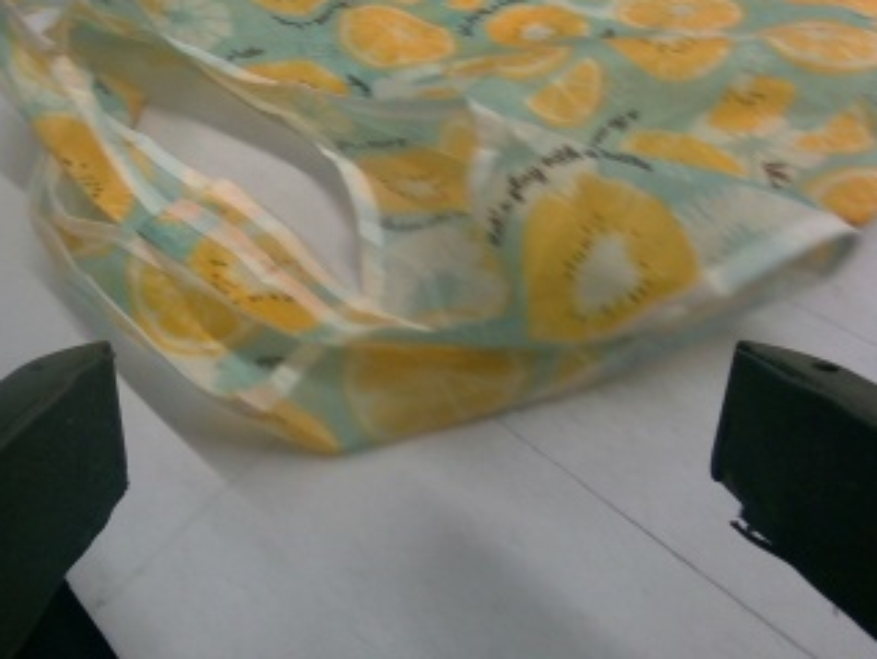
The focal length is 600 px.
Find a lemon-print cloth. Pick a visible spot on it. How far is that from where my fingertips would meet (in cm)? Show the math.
Where the fingertips would meet: pixel (408, 360), depth ≈ 11.2 cm
Lemon-print cloth: pixel (621, 159), depth ≈ 15.1 cm
Ahead = object depth - fingertip depth = 15.1 - 11.2 = 3.9 cm
Right of the fingertips ≈ 5.7 cm
Down from the fingertips ≈ -4.8 cm
Distance = sqrt(ahead^2 + right^2 + down^2) = sqrt(3.9^2 + 5.7^2 + (-4.8)^2) = 8.4 cm
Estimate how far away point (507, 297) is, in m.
0.14
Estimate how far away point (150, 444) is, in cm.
17.2
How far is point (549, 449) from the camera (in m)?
0.16
